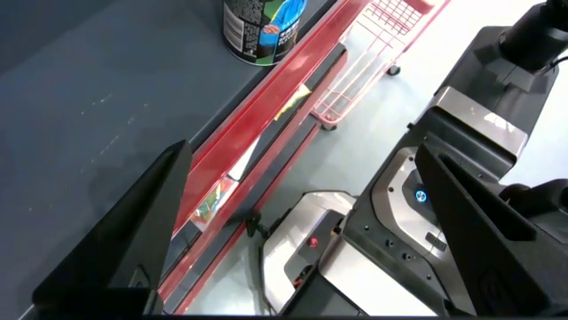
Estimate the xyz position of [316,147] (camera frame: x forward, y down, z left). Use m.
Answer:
(1.313, -0.085, -0.148)

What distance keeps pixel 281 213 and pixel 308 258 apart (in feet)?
0.834

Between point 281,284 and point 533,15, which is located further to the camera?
point 281,284

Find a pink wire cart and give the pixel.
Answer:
(373, 53)

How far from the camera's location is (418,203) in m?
0.386

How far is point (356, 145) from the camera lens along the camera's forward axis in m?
1.375

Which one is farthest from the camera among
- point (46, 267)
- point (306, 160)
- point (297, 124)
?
point (306, 160)

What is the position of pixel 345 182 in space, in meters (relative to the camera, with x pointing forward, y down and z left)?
(1.304, 0.074, -0.277)

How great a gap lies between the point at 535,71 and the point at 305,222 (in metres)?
0.711

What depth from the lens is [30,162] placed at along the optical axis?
7.67 inches

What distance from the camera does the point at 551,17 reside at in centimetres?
42.0

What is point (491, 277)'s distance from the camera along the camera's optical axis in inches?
3.31

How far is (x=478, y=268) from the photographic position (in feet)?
0.296

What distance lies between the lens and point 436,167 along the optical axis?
112 millimetres

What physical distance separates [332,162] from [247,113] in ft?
3.612

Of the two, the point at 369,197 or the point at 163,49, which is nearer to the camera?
the point at 163,49

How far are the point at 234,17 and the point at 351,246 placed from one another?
0.262 metres

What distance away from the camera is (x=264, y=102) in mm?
257
